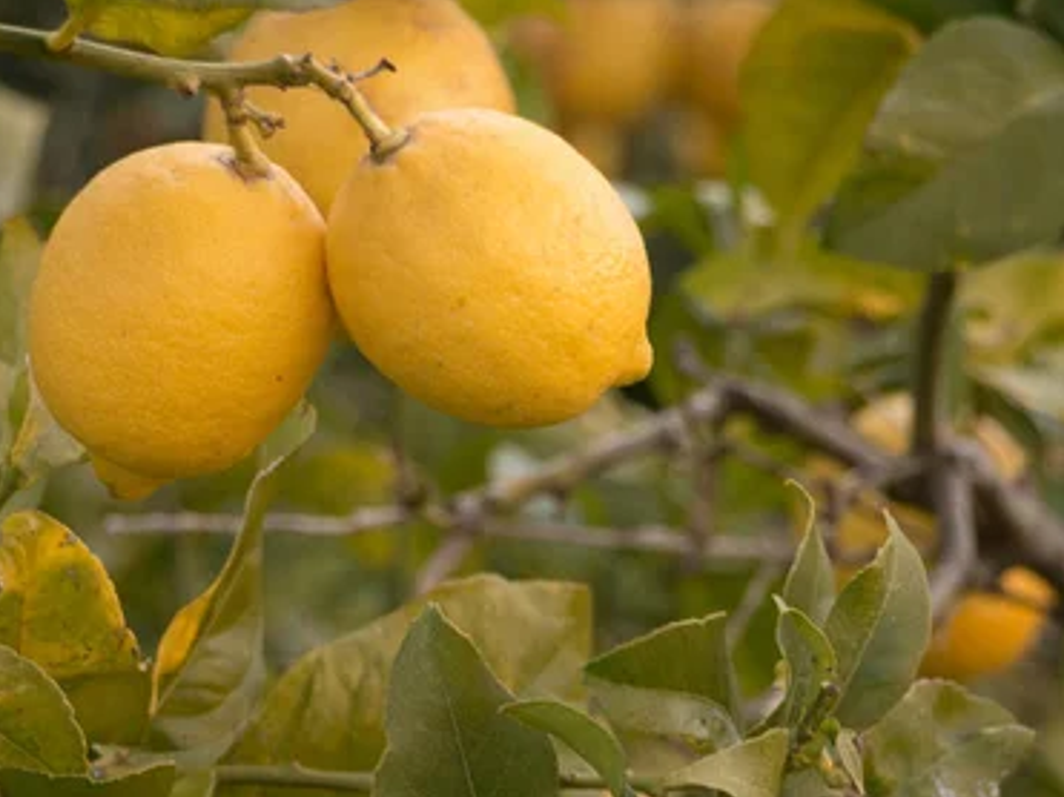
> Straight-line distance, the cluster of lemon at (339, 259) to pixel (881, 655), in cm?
15.2 centimeters
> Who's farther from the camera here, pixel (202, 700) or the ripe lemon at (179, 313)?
pixel (202, 700)
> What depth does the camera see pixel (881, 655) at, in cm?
77.0 centimeters
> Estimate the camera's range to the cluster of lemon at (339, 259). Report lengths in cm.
75.8 centimeters
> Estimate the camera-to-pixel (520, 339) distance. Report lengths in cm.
74.5 centimeters
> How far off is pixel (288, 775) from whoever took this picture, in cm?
84.8 centimeters
